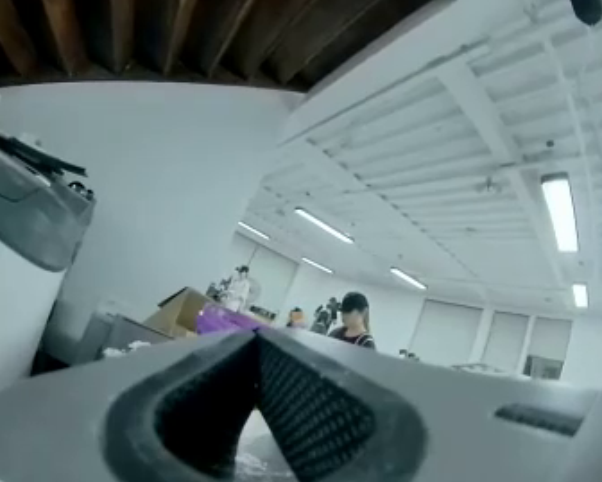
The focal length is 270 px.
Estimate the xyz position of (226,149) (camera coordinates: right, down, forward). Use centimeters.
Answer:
(-46.2, -57.5, 158.8)

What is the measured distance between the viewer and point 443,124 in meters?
1.859

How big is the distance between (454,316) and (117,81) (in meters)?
6.697

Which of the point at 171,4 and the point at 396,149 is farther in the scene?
the point at 396,149

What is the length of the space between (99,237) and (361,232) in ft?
12.554

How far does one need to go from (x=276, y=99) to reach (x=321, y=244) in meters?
3.668

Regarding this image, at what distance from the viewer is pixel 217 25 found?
1.007m

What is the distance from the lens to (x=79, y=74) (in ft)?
3.278

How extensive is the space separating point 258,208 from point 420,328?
14.433 feet

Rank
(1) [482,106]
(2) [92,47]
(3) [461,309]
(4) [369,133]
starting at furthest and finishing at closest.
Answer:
1. (3) [461,309]
2. (4) [369,133]
3. (1) [482,106]
4. (2) [92,47]

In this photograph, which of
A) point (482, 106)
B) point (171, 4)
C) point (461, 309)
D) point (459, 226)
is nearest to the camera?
point (171, 4)

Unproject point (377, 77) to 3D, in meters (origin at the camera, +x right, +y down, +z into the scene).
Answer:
(0.471, -0.919, 1.388)

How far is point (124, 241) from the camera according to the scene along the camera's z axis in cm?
130.2

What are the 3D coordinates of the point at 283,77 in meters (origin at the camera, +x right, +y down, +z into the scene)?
(-0.088, -1.116, 1.649)

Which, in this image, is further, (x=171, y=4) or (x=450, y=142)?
(x=450, y=142)

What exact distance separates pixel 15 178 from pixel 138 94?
1365 millimetres

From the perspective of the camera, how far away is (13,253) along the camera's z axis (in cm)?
22.7

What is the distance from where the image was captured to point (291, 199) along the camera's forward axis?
4.198m

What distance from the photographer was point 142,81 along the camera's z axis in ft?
4.019

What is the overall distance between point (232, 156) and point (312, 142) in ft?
4.250

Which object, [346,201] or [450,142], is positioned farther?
[346,201]

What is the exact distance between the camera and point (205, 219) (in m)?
1.564

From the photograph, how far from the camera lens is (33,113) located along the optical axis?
91.3 centimetres
